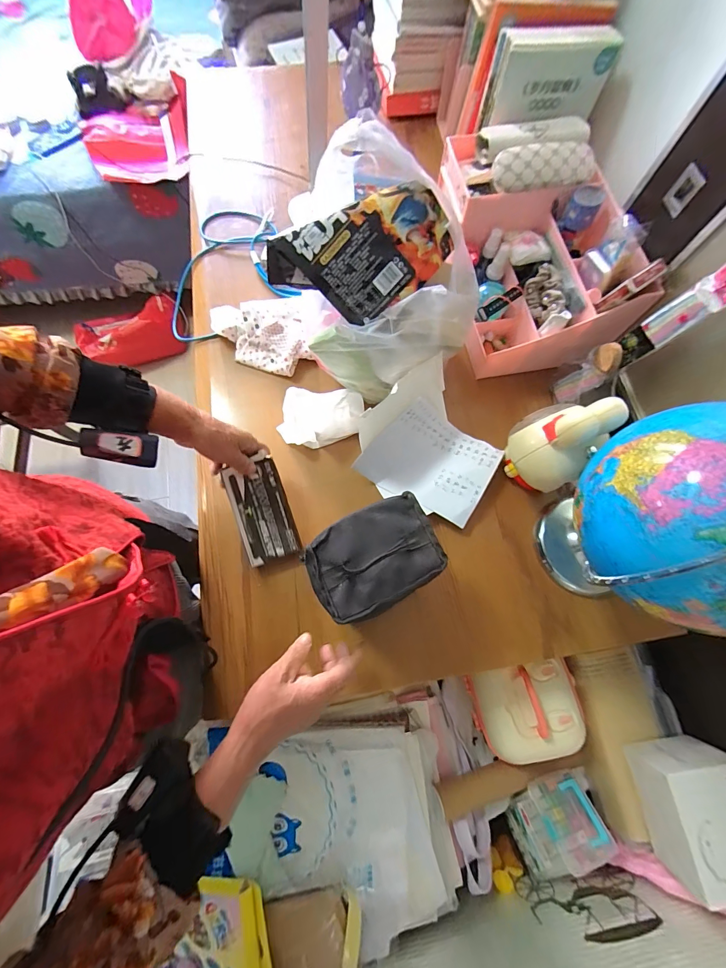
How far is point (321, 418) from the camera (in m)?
0.566
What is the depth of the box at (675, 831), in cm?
52.3
